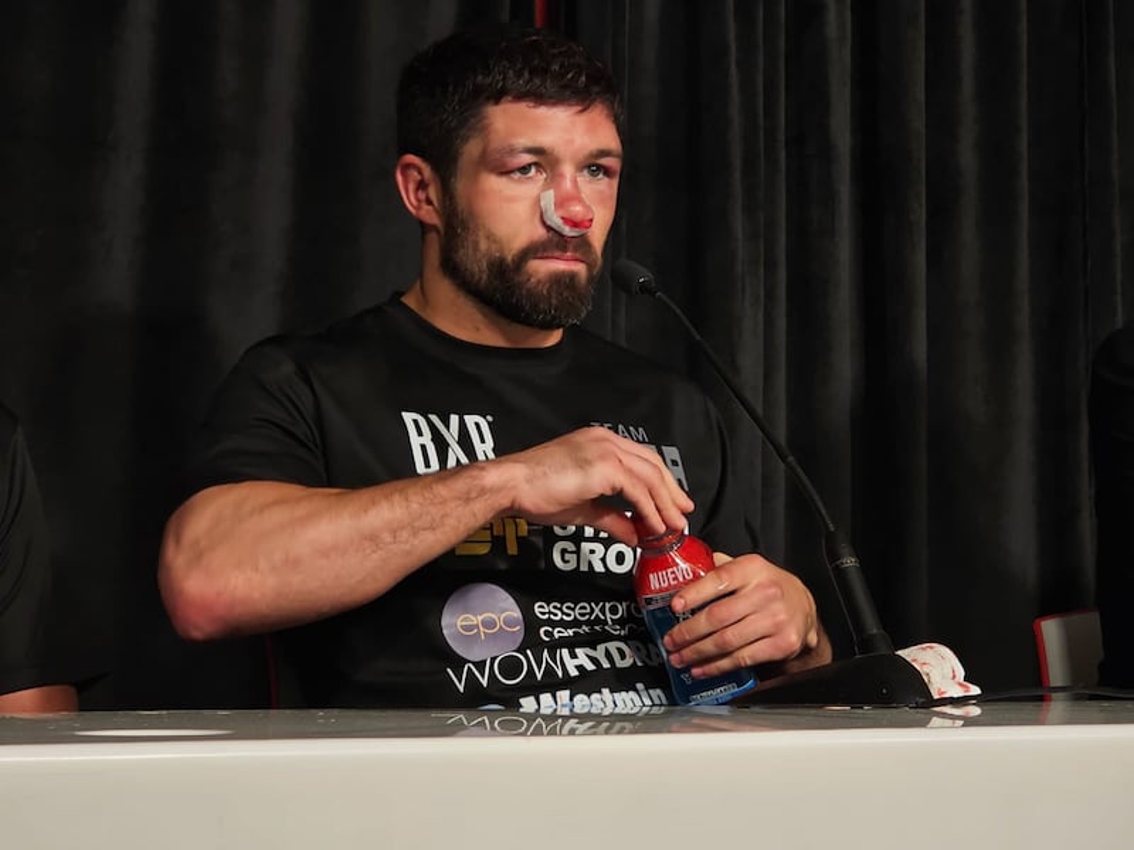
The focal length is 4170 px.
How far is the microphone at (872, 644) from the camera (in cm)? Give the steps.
Edges: (613, 263), (853, 707)
True span across the view ≈ 32.8 cm
Apparent span = √((853 - 613)² + (707 - 263)²) = 505 px
Depth = focal length · true span / apparent span = 4170 · 32.8 / 505 = 270.8 cm
